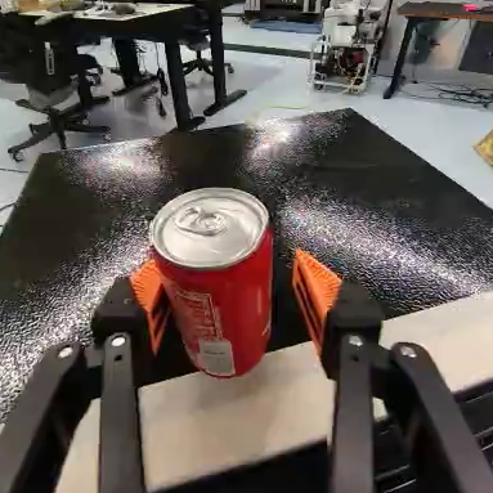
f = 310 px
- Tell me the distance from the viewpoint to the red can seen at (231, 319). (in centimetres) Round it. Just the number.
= 15
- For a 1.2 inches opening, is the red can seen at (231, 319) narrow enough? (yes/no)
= no
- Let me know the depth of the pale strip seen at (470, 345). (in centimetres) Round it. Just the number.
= 20
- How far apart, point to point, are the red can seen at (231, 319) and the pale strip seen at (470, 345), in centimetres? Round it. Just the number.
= 16
